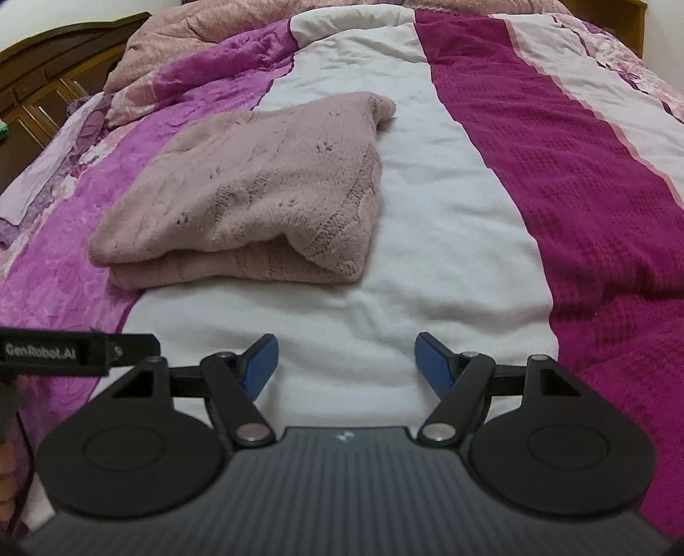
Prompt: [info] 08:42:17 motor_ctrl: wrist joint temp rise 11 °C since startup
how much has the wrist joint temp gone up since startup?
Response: 11 °c

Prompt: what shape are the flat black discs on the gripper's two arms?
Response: they're round, like flat circles.

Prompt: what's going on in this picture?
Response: a black gripper with blue-tipped fingers is held over a bed with a striped cover, where a bundle of pinkish knit fabric is lying.

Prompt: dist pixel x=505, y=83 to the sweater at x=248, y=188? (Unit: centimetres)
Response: approx. 36.1 cm

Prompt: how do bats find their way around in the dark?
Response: many of them use echolocation, making sounds and listening for the echoes.

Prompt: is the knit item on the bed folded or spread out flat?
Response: folded up

